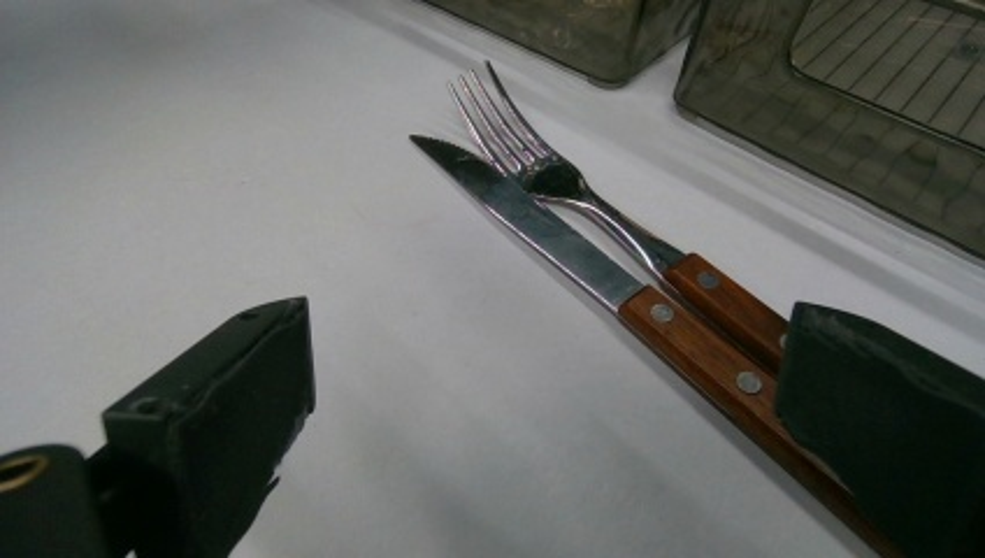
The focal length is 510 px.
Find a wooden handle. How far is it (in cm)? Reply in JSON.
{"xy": [716, 296], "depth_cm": 14.0}
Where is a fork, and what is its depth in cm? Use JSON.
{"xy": [519, 152], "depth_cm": 18.8}
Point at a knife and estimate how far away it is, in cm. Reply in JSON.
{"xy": [730, 380], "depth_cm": 12.5}
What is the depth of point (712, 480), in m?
0.118
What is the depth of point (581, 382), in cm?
13.3
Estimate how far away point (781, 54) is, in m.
0.160
